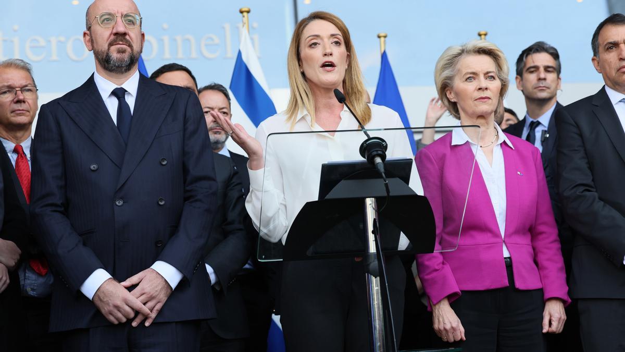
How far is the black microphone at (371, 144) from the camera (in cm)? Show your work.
Edge pixels: (335, 88), (384, 179)
True size across the view ≈ 29.7 cm
Size in the image = √((384 - 335)² + (179 - 88)²) = 103 px
Focal length ≈ 1410 px
Depth = focal length · true size / size in the image = 1410 · 29.7 / 103 = 406.6 cm
